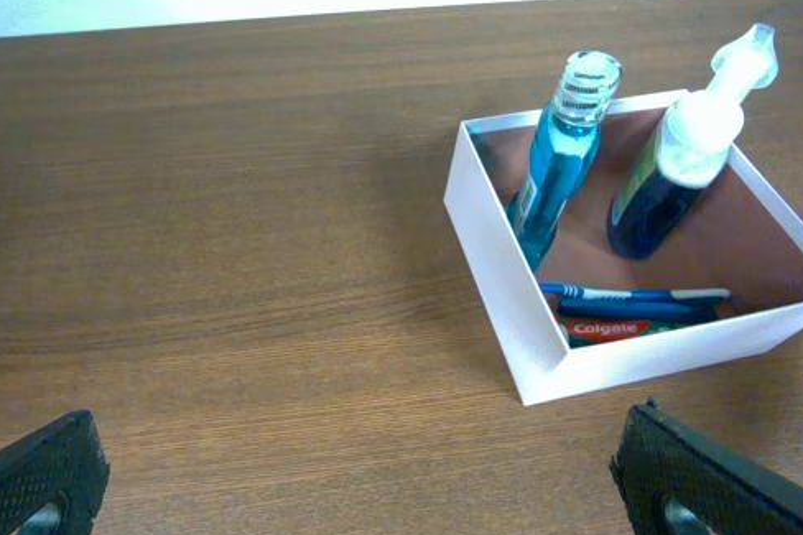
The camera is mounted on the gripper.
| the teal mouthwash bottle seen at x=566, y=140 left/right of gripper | Right. |
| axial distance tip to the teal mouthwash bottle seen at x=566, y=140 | 9.9 inches. |
